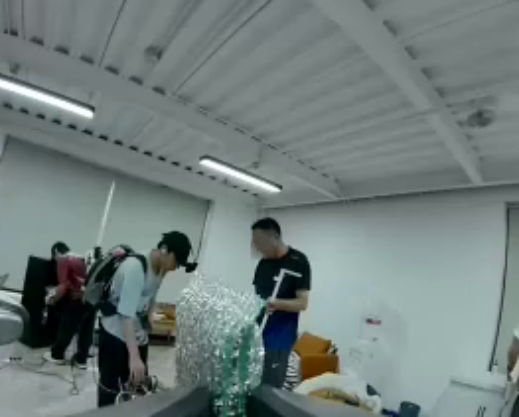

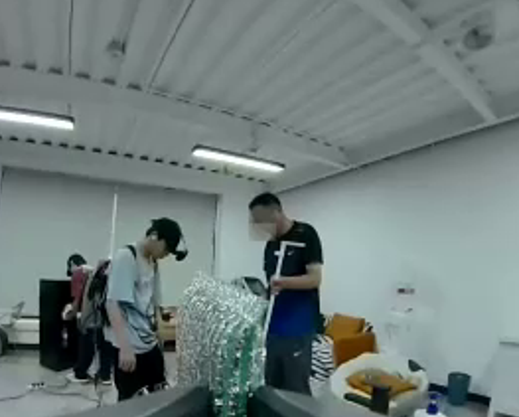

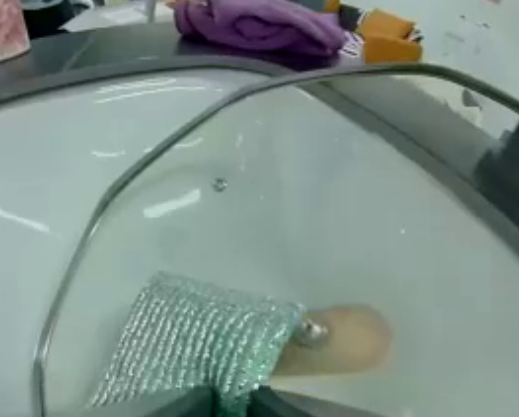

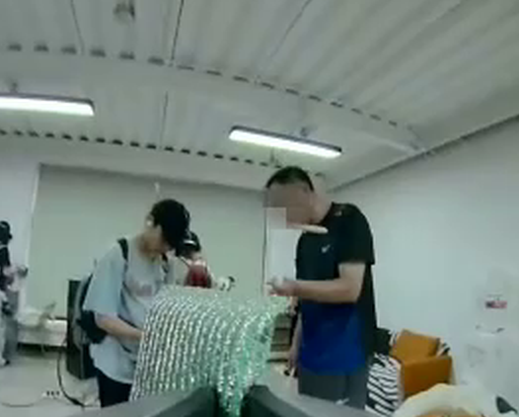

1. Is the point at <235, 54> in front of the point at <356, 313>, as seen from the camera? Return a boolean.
false
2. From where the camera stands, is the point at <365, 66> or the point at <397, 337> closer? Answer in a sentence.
The point at <365, 66> is closer.
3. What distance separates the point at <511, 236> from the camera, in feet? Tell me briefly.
Estimated at 7 feet.
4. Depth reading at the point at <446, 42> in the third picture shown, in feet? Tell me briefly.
Approximately 6 feet.
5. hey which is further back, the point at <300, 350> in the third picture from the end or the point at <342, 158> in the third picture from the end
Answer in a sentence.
I'd go with the point at <342, 158> in the third picture from the end.
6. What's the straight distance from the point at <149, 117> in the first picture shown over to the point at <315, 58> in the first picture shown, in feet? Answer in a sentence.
I get 7 feet.
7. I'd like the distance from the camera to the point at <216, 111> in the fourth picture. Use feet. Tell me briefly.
Approximately 10 feet.
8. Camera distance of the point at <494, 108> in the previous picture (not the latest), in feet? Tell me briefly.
Around 6 feet.
